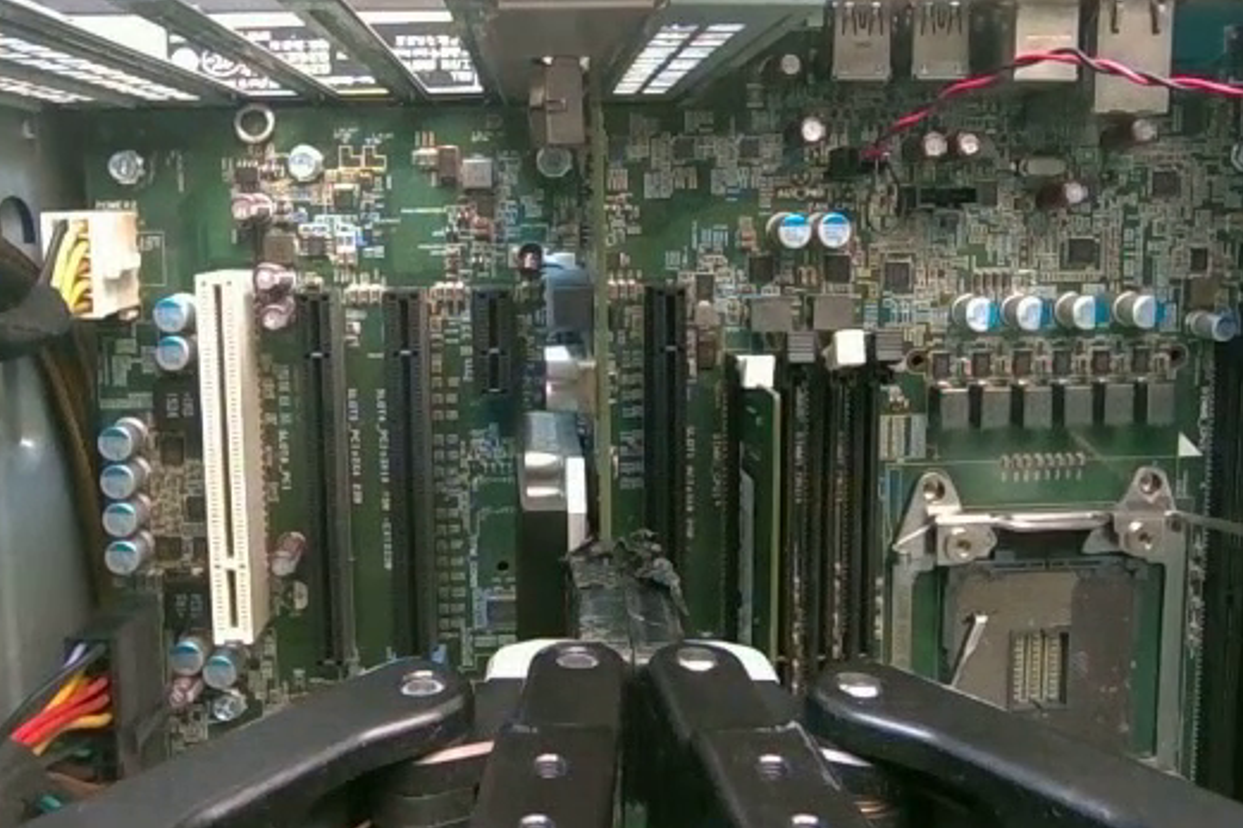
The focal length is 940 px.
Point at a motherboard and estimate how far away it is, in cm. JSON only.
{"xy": [886, 378], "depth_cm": 21.8}
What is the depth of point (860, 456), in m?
0.228
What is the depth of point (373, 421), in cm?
22.6
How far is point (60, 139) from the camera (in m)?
0.216
